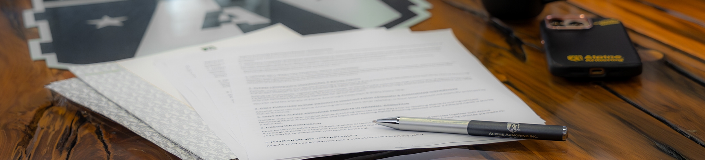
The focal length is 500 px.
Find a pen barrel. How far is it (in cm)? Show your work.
Pixel: (517, 130)
Edges: (467, 127), (567, 133)
Apparent size = sqrt((567 - 467)**2 + (133 - 127)**2) = 100 px
Actual size ~ 6.9 cm
Depth = focal length * actual size / apparent size = 500 * 6.9 / 100 = 34.5 cm
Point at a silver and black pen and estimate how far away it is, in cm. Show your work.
Pixel: (478, 127)
Edges: (372, 120), (567, 133)
Apparent size = sqrt((567 - 372)**2 + (133 - 120)**2) = 195 px
Actual size ~ 13.7 cm
Depth = focal length * actual size / apparent size = 500 * 13.7 / 195 = 35.1 cm
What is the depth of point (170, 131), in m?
0.367
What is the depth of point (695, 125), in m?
0.373
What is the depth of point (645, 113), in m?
0.392
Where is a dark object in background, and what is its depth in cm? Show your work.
Pixel: (589, 47)
Edges: (541, 35), (641, 60)
Apparent size = sqrt((641 - 541)**2 + (60 - 35)**2) = 103 px
Actual size ~ 9.0 cm
Depth = focal length * actual size / apparent size = 500 * 9.0 / 103 = 43.7 cm
